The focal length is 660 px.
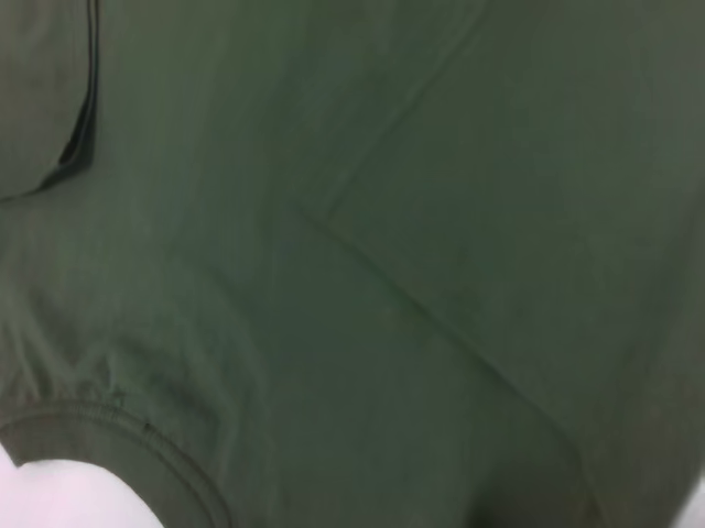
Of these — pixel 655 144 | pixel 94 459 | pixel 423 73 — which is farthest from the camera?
pixel 94 459

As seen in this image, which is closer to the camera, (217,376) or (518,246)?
(518,246)

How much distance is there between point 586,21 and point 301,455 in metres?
0.187

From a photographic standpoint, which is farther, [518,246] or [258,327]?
[258,327]

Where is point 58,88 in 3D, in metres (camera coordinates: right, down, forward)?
(-0.167, -0.099, 0.375)

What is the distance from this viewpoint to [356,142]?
0.881 ft

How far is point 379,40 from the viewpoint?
267 mm

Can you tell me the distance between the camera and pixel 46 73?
1.259ft

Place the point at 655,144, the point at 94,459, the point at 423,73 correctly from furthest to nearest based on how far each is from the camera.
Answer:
the point at 94,459, the point at 423,73, the point at 655,144

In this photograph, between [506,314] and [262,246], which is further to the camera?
[262,246]

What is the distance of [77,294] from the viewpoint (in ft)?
1.119

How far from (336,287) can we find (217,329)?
63 mm

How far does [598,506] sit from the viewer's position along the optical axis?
0.204 meters

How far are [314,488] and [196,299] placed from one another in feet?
0.332

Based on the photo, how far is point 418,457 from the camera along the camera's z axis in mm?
235

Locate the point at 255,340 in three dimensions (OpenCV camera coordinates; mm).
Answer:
(-44, 32, 281)

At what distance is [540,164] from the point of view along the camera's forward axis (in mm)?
226

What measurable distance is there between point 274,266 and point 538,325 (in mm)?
115

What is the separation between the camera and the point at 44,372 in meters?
0.343

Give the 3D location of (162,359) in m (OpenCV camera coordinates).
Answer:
(-0.090, 0.043, 0.306)

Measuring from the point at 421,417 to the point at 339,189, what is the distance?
96mm

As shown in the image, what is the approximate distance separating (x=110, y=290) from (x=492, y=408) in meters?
0.201

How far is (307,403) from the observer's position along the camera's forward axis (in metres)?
0.263
